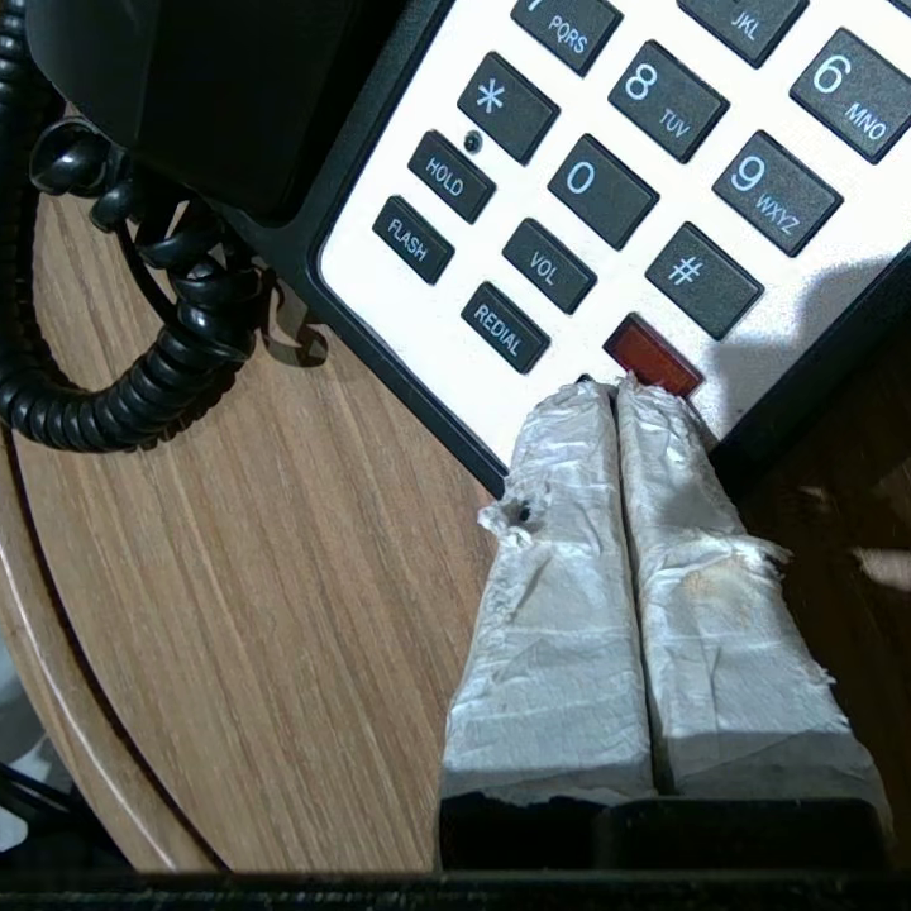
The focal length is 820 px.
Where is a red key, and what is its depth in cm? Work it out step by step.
Location: (653, 354)
Edges: (616, 329), (689, 394)
Size in pixels = √((689 - 616)² + (394 - 329)²) = 98 px
True size ≈ 1.5 cm
Distance = focal length × true size / size in pixels = 820 × 1.5 / 98 = 12.6 cm
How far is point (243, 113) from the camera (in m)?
0.14
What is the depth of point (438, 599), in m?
0.19
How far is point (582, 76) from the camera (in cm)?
12.0
